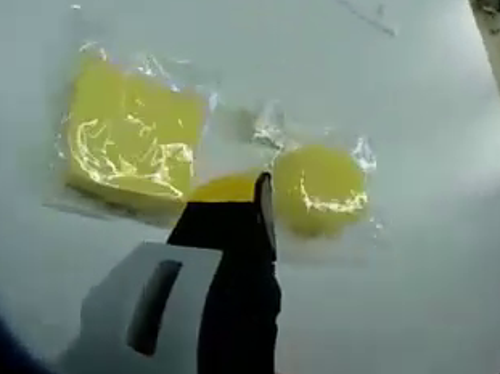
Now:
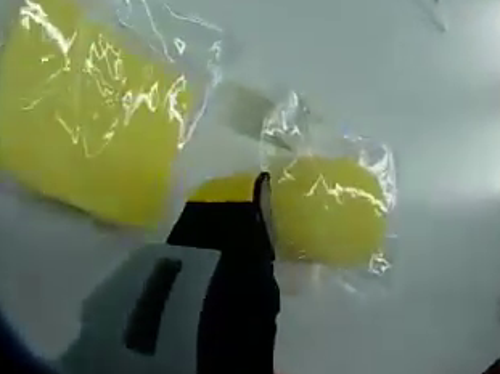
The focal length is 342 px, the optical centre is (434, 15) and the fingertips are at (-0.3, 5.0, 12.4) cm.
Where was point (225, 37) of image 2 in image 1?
[214, 72]
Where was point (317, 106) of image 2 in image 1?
[292, 110]
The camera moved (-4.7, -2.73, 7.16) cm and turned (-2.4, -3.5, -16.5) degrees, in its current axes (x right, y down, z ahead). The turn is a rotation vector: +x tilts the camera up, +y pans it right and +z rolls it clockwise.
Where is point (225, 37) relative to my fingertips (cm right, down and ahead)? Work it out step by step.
Same point in image 1: (214, 72)
Lens distortion: too large to triangulate
Estimated depth ≈ 17.6 cm
Right of the camera ≈ -12.4 cm
Down from the camera ≈ 1.3 cm
From the fingertips = (right, down, depth) - fingertips = (-12.4, 1.3, 17.6) - (-0.3, 5.0, 12.4) = (-12.1, -3.7, 5.2) cm
Between the fingers? no
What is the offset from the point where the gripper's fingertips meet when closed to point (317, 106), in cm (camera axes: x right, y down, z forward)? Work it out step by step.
Same point in image 1: (292, 110)
Lens distortion: noticeable, but triangulation still works here
With the camera's turn undone = (292, 110) rotated by (2.4, 3.5, 16.5) degrees = (298, 53)
Shift in y = 53 - 106 = -53 px
Pixels from centre = 53 - 15 = 38 px
Depth = (focal length * move down - pixels from centre * move ahead) / shift = (342 * (-2.73) - 38 * 7.16) / (-53) = (-933.66 - 272.08) / (-53) = -1205.74 / (-53) = 22.7 cm
Right of the camera ≈ -8.4 cm
Down from the camera ≈ 6.5 cm
From the fingertips = (right, down, depth) - fingertips = (-8.4, 6.5, 22.7) - (-0.3, 5.0, 12.4) = (-8.1, 1.5, 10.3) cm
Between the fingers? no
